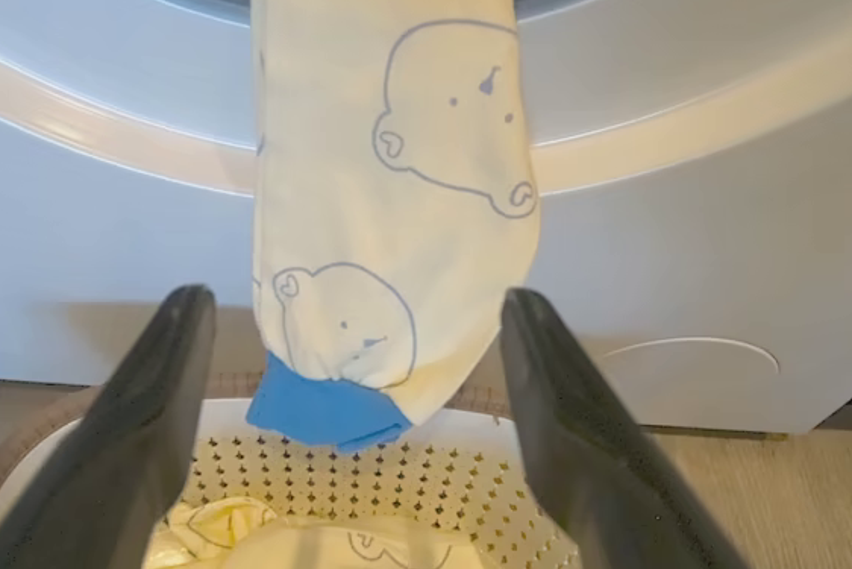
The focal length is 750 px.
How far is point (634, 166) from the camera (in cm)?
28.3
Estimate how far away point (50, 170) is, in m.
0.308
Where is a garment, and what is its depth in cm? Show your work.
Pixel: (396, 222)
Opposite edges: (259, 133), (526, 134)
Apparent span = √((526 − 259)² + (134 − 133)²) = 267 px
Actual span ≈ 9.3 cm
Depth = focal length × actual span ÷ apparent span = 750 × 9.3 ÷ 267 = 26.1 cm
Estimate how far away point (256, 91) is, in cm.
26.6
